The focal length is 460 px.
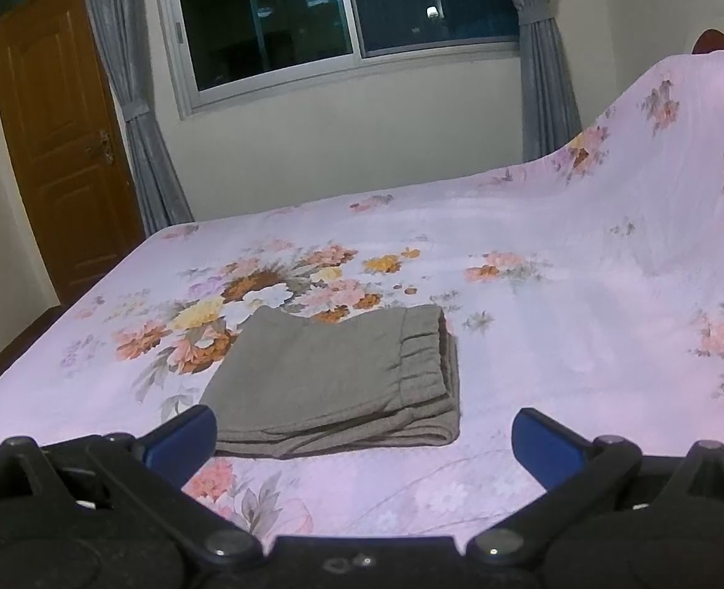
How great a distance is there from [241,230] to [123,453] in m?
1.288

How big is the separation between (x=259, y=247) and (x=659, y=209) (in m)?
0.896

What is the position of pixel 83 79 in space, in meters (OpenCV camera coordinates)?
(-1.445, -1.118, 1.865)

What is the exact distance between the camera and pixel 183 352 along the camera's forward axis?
0.704 meters

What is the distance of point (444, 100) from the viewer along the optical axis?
191.3cm

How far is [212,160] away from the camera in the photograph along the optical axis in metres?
2.071

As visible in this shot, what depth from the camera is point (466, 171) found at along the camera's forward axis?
2.031 metres

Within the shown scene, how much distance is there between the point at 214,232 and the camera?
1.341 m

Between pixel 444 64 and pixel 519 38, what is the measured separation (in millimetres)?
380

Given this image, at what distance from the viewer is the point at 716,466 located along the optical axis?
0.226ft

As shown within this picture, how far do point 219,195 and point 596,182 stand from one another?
1.767 m

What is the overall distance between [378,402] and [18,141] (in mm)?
2735

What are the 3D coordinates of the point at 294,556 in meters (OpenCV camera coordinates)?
(-0.009, 0.035, 0.054)

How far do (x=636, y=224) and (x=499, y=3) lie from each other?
5.316 feet

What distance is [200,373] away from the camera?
63.7 cm

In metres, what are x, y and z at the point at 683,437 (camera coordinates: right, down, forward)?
(0.314, 0.139, 0.352)

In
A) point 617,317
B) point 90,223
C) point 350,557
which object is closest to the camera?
point 350,557

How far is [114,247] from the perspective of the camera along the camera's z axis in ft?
7.348

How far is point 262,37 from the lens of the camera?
6.187 feet

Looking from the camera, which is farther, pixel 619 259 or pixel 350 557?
pixel 619 259

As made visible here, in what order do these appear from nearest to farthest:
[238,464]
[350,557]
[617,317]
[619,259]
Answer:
[350,557] → [238,464] → [617,317] → [619,259]

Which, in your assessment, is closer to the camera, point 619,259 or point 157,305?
point 619,259

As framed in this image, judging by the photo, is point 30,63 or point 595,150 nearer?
point 595,150
